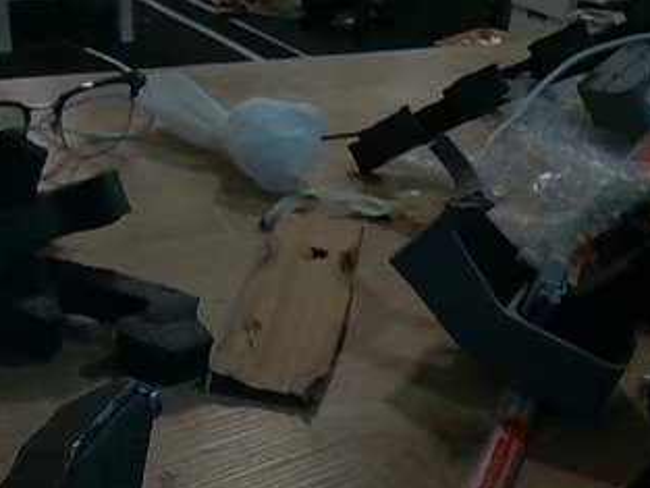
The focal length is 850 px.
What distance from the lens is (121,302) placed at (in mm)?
319

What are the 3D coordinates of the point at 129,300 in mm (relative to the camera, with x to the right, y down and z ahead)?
(-72, 21, 319)

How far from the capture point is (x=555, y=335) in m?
0.33

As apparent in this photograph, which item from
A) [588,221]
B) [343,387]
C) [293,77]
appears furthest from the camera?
[293,77]

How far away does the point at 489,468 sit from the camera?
0.28m

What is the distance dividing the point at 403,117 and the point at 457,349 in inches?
7.23

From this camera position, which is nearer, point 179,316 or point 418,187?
point 179,316

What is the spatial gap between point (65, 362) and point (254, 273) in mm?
101

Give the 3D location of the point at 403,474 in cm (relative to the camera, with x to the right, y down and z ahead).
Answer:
(2.5, 7.3, 26.8)

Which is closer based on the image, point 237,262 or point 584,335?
point 584,335

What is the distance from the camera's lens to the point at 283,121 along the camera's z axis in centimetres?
45.7

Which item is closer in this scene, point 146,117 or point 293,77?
point 146,117

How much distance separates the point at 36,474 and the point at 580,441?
0.25 m

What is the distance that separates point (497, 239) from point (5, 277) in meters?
0.19

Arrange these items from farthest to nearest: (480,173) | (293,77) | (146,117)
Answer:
(293,77) > (146,117) > (480,173)

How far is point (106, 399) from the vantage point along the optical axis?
96mm

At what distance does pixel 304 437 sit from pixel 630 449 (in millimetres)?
114

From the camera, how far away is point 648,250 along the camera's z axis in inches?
12.31

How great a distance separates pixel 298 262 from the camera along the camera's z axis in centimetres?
38.2

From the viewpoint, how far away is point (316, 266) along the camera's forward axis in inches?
14.88

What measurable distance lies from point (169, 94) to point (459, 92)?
0.17 meters

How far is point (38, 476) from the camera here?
79 mm

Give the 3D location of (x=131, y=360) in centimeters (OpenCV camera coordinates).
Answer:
(-6.9, 4.2, 30.6)
